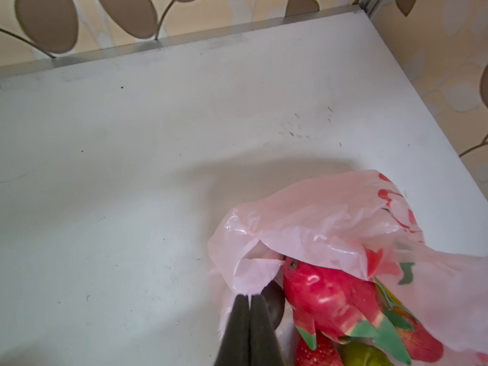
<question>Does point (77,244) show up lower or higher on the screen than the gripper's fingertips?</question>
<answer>higher</answer>
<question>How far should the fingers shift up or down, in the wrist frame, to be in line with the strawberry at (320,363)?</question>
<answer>182mm down</answer>
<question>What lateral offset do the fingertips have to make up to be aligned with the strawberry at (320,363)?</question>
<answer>77mm right</answer>
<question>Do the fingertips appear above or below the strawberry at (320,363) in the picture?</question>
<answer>above</answer>
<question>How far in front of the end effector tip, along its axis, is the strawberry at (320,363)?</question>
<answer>~64mm</answer>
